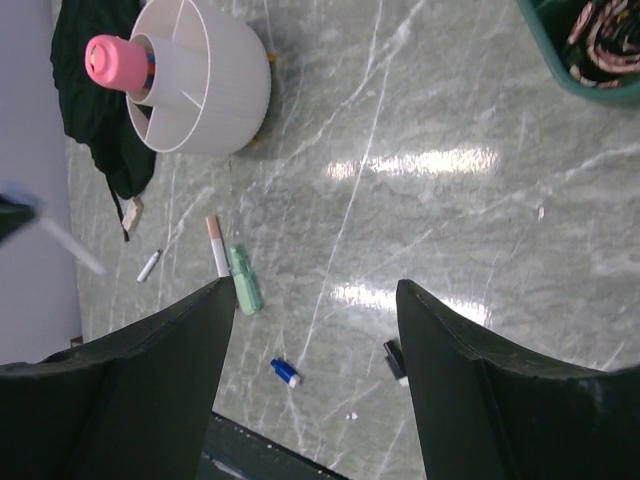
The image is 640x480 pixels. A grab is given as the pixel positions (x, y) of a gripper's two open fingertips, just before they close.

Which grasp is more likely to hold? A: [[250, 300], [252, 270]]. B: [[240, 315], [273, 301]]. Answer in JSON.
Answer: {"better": "B", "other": "finger_hits_object"}

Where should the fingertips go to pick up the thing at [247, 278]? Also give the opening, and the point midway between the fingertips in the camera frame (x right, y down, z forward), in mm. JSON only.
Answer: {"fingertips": [[232, 282], [260, 270]], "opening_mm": 55, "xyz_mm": [-98, 46, 473]}

